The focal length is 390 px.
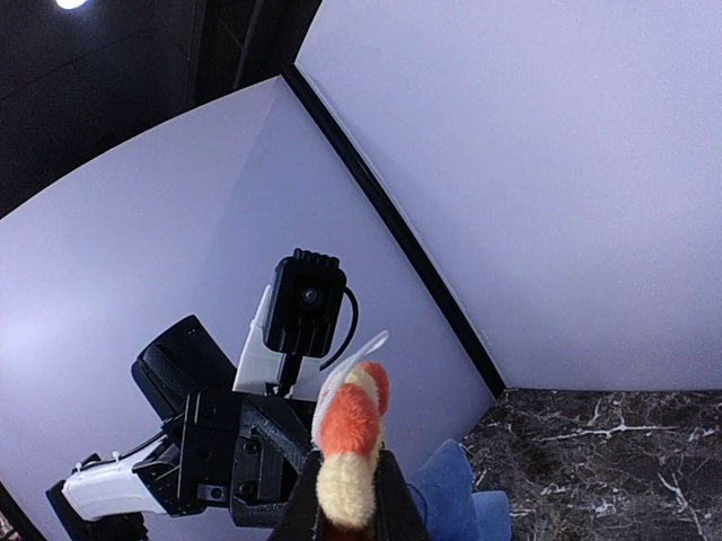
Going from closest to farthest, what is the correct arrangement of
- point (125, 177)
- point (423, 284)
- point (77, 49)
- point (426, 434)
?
point (125, 177) → point (426, 434) → point (423, 284) → point (77, 49)

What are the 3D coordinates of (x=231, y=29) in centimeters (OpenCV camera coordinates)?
(-87.8, -178.8, 238.5)

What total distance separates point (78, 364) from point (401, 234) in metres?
0.720

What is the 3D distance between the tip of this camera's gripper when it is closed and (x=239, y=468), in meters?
0.095

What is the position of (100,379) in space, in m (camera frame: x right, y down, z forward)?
(-0.446, 0.193, 0.574)

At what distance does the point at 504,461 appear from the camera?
63.3cm

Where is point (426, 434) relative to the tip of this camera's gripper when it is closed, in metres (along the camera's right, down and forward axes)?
(0.171, 0.314, 0.710)

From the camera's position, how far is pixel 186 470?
0.162 metres

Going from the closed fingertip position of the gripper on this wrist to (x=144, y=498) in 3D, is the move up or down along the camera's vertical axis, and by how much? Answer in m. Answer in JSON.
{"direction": "down", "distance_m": 0.158}

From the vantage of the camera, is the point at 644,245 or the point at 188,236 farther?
the point at 188,236

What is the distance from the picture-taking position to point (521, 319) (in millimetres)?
726

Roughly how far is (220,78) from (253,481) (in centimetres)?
335.0

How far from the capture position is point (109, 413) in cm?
56.7

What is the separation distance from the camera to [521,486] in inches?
21.41

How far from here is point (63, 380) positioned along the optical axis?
1.784ft

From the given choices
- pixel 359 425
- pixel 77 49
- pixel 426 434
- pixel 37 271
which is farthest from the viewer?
pixel 77 49

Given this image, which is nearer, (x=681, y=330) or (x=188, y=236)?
(x=681, y=330)

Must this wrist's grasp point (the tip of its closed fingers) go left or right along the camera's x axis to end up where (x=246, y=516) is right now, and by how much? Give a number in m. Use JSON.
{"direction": "left", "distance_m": 0.048}

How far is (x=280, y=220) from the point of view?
777mm

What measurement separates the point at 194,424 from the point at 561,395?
75.6cm

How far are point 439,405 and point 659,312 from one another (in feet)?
1.706

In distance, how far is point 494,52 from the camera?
473mm

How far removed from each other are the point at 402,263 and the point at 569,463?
55.0cm

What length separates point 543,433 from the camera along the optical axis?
0.629 m

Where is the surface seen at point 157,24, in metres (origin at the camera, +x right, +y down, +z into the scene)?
(-1.454, -1.862, 2.248)

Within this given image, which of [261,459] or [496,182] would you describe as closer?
[261,459]

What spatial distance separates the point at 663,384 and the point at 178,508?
0.724 metres
